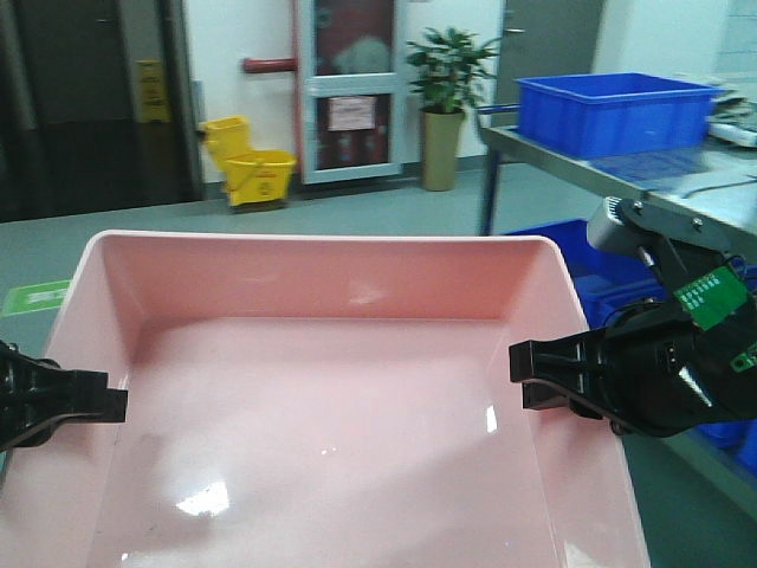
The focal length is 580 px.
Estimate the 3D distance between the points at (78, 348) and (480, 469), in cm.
28.0
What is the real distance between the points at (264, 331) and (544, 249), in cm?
22.5
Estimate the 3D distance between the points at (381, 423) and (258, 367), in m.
0.104
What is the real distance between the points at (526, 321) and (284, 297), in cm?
18.9
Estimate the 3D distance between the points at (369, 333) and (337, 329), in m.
0.026
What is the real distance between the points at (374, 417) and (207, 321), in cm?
15.5
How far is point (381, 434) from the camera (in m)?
0.421
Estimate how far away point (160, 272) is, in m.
0.425
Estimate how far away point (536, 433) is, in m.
0.426
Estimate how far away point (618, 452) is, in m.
0.327
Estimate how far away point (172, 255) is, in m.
0.407
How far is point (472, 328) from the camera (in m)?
0.482
